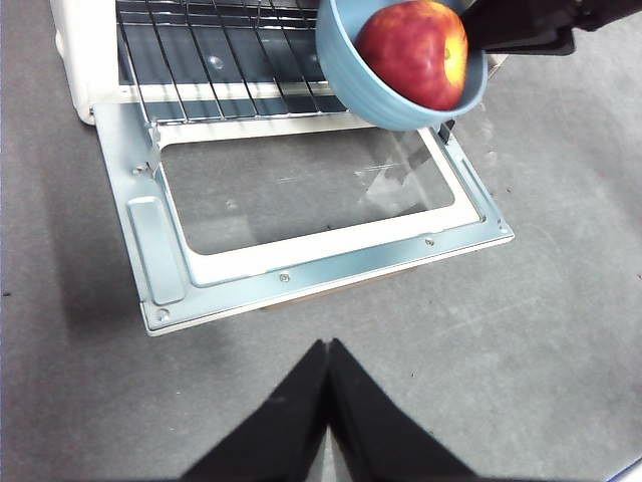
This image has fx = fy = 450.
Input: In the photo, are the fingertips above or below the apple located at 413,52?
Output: Below.
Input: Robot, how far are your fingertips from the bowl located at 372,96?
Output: 20.6 cm.
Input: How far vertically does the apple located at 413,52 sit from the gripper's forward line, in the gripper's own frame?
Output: Up 8.2 cm.
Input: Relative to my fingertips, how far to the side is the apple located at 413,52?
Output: Right 5.3 cm.
